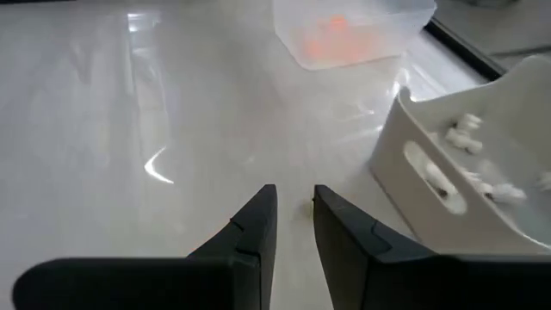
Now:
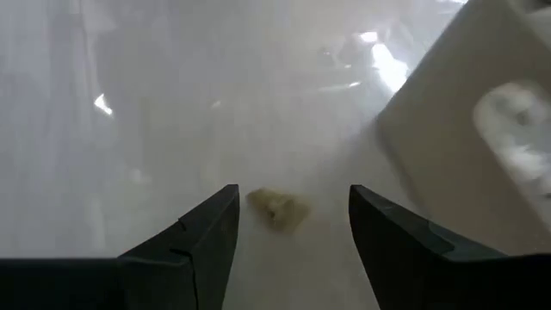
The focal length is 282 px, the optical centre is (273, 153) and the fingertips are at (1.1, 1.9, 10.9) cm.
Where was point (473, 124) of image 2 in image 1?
[405, 157]
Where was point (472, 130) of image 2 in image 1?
[406, 160]
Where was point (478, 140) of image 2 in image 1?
[410, 164]
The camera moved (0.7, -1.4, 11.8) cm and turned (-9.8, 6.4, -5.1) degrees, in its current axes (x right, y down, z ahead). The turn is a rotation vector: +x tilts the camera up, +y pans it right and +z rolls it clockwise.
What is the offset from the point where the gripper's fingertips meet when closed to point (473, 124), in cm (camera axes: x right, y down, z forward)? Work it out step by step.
Same point in image 1: (405, 157)
Lens distortion: small
Without the rotation = (405, 157) rotated by (9.8, -6.4, 5.1) degrees = (371, 119)
Parallax in x = 371 - 473 = -102 px
Pixels from centre = 371 - 273 = 98 px
Depth = (focal length * move right - pixels from centre * move ahead) / parallax = (282 * 0.7 - 98 * 11.8) / (-102) = (197.4 - 1156.4) / (-102) = -959 / (-102) = 9.4 cm
Right of the camera = (x - centre x) * depth / focal length = (473 - 273) * 9.4 / 282 = 6.7 cm
Down from the camera = (y - centre y) * depth / focal length = (124 - 153) * 9.4 / 282 = -1.0 cm
Offset = (right, down, depth) - fingertips = (6.7, -1.0, 9.4) - (1.1, 1.9, 10.9) = (5.6, -2.9, -1.5) cm
Is that point where the fingertips would close? no
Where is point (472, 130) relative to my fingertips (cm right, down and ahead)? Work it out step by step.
Same point in image 1: (406, 160)
Lens distortion: small
Without the rotation = (406, 160) rotated by (9.8, -6.4, 5.1) degrees = (371, 122)
Parallax in x = 371 - 472 = -101 px
Pixels from centre = 371 - 273 = 98 px
Depth = (focal length * move right - pixels from centre * move ahead) / parallax = (282 * 0.7 - 98 * 11.8) / (-101) = (197.4 - 1156.4) / (-101) = -959 / (-101) = 9.5 cm
Right of the camera = (x - centre x) * depth / focal length = (472 - 273) * 9.5 / 282 = 6.7 cm
Down from the camera = (y - centre y) * depth / focal length = (130 - 153) * 9.5 / 282 = -0.8 cm
Offset = (right, down, depth) - fingertips = (6.7, -0.8, 9.5) - (1.1, 1.9, 10.9) = (5.6, -2.7, -1.4) cm
Is that point where the fingertips would close? no
